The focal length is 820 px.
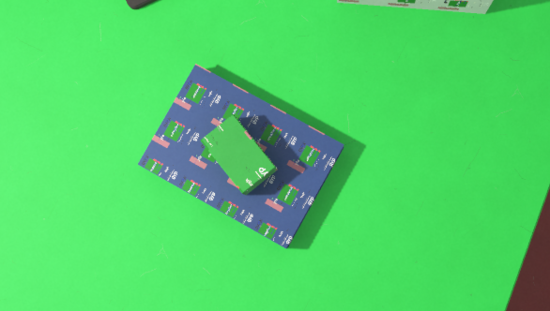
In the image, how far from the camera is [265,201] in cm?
94.8

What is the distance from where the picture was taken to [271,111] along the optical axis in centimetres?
95.9

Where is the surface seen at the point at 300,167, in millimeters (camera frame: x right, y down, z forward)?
(30, 14, 949)

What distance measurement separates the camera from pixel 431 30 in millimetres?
976

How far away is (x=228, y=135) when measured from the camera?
3.042 feet

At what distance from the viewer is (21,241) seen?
99.4 cm

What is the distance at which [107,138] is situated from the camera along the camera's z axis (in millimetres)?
998

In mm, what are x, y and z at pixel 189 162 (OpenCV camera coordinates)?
(-101, 8, 962)

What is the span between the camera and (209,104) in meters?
0.967

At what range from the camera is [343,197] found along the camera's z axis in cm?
96.5

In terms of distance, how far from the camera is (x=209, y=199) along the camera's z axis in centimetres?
95.5
